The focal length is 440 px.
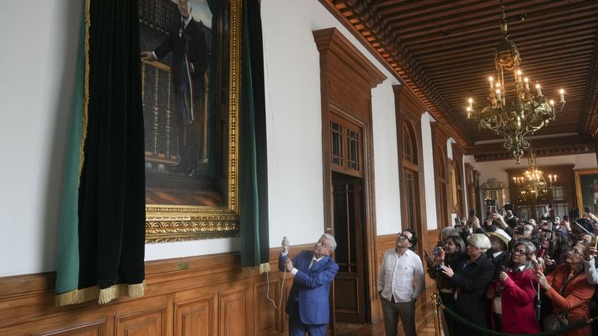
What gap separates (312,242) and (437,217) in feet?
26.9

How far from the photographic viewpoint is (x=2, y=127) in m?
2.56

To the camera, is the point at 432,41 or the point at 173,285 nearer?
the point at 173,285

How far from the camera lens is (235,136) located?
436 centimetres

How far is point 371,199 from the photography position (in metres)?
7.65

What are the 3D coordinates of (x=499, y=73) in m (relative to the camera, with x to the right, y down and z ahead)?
(2.94, -1.39, 6.36)

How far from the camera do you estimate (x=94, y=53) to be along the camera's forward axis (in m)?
2.93

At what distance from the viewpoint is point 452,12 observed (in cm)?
731

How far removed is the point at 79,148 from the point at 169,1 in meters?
1.66

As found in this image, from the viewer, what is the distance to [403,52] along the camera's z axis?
8.82 metres

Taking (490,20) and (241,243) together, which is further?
(490,20)

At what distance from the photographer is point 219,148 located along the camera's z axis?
4207mm

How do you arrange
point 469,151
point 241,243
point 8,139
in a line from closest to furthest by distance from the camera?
point 8,139 < point 241,243 < point 469,151

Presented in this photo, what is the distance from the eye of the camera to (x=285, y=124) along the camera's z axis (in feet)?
17.7

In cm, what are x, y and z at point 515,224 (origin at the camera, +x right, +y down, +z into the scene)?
(419, 109, 837)

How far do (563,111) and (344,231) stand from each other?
10.7m

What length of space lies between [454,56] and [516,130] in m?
3.72

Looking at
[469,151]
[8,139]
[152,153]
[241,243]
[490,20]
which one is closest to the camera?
[8,139]

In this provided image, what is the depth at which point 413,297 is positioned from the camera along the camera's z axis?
501cm

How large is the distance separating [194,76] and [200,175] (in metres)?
0.89

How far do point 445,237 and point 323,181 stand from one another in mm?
1819

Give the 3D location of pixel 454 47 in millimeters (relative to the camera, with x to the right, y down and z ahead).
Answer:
(3156, -2445, 8814)

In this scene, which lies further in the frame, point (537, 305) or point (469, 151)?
point (469, 151)
